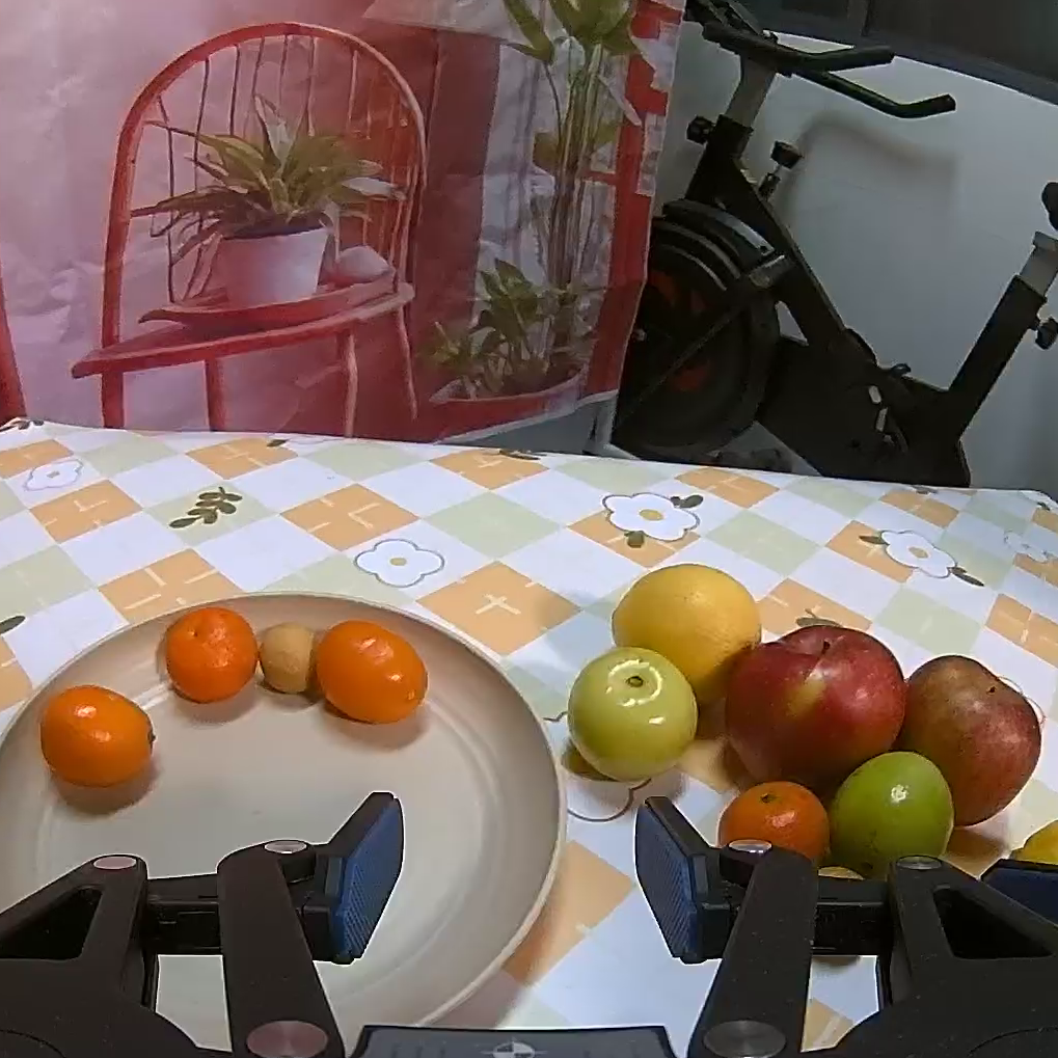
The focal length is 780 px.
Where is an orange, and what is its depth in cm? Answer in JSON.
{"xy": [372, 674], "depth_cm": 27.2}
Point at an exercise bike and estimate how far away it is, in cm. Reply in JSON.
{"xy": [712, 365], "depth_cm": 133.3}
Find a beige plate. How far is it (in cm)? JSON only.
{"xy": [250, 768], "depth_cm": 26.3}
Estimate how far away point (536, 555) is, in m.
0.401
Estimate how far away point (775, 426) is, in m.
1.351
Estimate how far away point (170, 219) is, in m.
0.658
